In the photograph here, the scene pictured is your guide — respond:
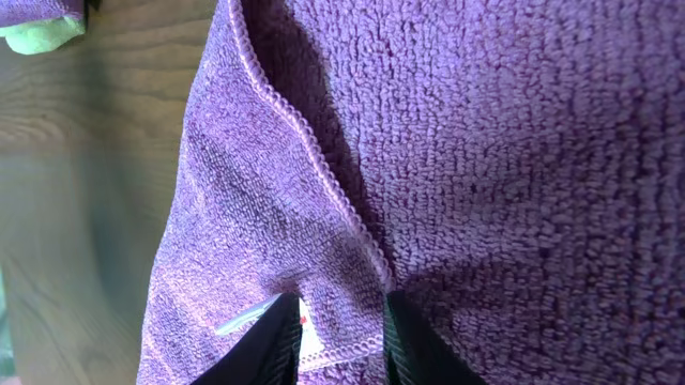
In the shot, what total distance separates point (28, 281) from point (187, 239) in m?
0.522

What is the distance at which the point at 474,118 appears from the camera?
8.0 centimetres

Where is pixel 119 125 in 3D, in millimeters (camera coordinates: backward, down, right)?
(-216, -41, -138)

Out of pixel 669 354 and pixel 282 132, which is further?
pixel 282 132

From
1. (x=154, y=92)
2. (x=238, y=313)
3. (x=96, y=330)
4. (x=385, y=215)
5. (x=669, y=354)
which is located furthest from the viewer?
(x=96, y=330)

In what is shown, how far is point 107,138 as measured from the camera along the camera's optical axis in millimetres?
232

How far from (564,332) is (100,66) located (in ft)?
0.915

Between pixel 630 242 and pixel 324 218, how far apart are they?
0.236ft

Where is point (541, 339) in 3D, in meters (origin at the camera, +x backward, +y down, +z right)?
(-0.076, 0.033, 0.045)

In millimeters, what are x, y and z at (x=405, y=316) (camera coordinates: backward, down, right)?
(-77, 28, 15)

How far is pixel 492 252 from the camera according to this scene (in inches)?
3.19

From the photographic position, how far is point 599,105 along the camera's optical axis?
0.065 meters

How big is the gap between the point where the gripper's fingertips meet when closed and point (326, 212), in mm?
30

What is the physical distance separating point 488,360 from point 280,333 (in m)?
0.052

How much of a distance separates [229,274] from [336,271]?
0.051m

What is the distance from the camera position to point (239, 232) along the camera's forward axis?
12.5cm

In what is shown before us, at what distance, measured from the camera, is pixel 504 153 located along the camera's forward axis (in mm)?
77

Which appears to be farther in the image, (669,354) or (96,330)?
(96,330)

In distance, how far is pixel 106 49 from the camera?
0.709ft

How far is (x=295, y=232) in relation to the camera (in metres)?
0.111

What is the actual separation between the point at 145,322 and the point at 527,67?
0.194 meters

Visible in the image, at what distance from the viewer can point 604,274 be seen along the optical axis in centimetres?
6.8

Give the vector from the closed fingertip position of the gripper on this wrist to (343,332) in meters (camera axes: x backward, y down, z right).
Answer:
(-0.012, 0.009, 0.001)

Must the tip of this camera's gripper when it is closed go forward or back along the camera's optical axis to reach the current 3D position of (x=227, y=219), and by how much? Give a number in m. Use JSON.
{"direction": "forward", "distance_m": 0.033}

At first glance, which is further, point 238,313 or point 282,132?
point 238,313

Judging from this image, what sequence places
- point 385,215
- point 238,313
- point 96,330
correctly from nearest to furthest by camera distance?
point 385,215, point 238,313, point 96,330

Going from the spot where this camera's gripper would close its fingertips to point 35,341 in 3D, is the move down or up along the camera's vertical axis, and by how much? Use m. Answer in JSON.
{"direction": "down", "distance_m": 0.187}
